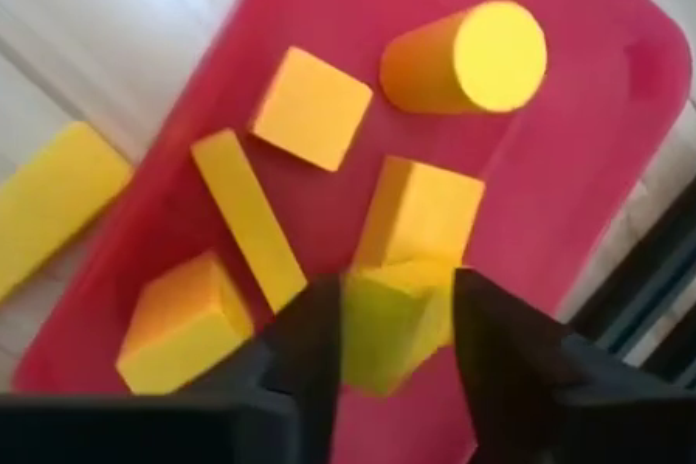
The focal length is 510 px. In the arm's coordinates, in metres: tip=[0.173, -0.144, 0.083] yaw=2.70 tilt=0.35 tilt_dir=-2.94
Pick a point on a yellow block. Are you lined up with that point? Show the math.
Yellow block: at (386, 326)
Spot straight below the gripper: (395, 292)
Offset right in the image ~ -0.003 m
Offset up in the image ~ -0.005 m
Image right, in the arm's axes = (cos(yaw), sin(yaw)) = (cos(2.70), sin(2.70)) = (-0.904, 0.427)
Image up, in the arm's axes = (-sin(yaw), cos(yaw)) = (-0.427, -0.904)
Move = offset right * image right + offset up * image up = -0.003 * (-0.904, 0.427) + (-0.005) * (-0.427, -0.904) = (0.005, 0.003) m
New position = tip + move = (0.173, -0.144) + (0.005, 0.003) = (0.178, -0.141) m
Distance to move = sqrt(0.005**2 + 0.003**2) = 0.006 m
Lined up (within 0.02 m)? 0.006 < 0.02, so yes
